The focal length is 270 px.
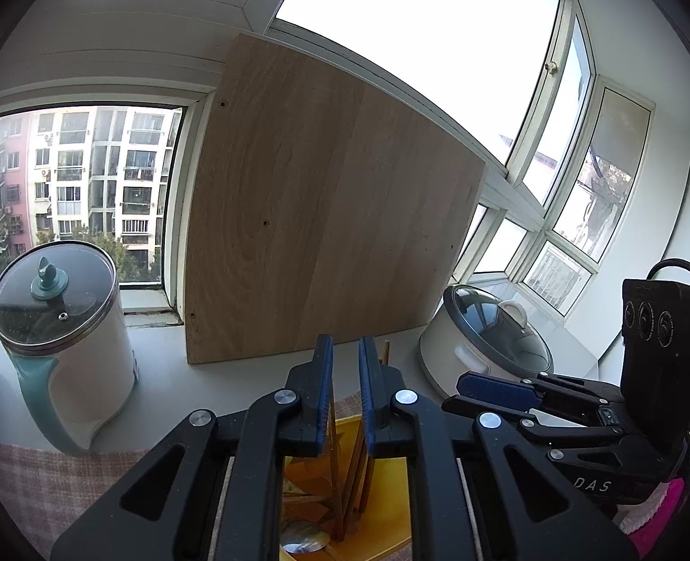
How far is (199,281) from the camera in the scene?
286 mm

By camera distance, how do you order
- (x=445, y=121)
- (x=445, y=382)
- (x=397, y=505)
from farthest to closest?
(x=445, y=121) > (x=445, y=382) > (x=397, y=505)

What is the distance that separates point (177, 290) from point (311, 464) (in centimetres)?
31.1

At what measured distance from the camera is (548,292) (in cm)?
129.8

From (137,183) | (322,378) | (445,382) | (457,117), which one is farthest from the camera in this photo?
(457,117)

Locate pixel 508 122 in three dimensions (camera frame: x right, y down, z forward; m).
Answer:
(0.519, -0.495, 0.647)

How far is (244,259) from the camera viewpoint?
30.8 cm

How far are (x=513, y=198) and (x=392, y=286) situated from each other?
24.57 inches

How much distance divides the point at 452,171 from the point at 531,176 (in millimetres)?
764

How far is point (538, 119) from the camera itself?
0.64 m

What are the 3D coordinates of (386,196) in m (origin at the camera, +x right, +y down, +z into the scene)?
(0.061, -0.123, 0.388)

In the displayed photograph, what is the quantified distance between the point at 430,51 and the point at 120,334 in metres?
0.67

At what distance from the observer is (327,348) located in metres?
0.11

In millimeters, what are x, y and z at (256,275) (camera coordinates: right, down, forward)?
(-109, -6, 328)

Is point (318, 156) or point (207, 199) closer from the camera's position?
point (207, 199)

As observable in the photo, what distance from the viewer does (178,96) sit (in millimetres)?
212

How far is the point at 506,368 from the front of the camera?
0.34 metres

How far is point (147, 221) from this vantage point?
31.9 cm

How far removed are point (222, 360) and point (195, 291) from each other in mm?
121

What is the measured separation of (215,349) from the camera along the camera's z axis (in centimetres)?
33.9

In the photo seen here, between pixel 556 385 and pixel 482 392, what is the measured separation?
58 mm

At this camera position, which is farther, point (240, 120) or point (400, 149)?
point (400, 149)
